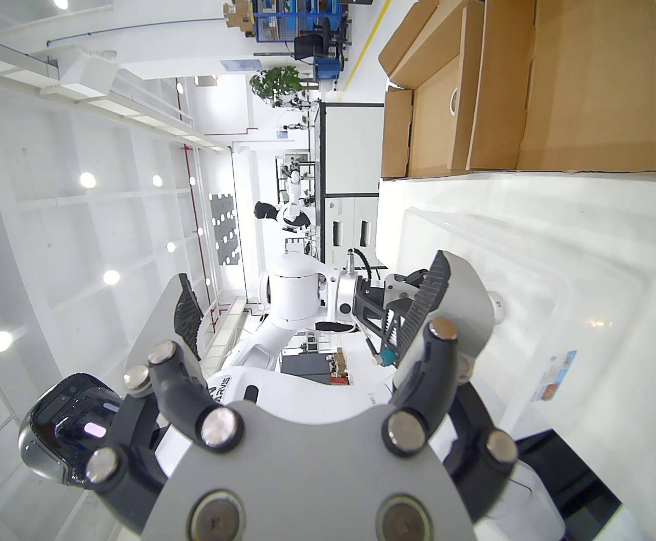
Prompt: How far is the point at (x=175, y=108) from me, looking through this camera? Round it.
Response: 4.9 metres

Prompt: What's the z-distance of the point at (x=227, y=123) from the camera? Round it.
Response: 5.9 metres

Prompt: Distance of the point at (x=209, y=98) from the lens? Round it.
Response: 5.7 metres

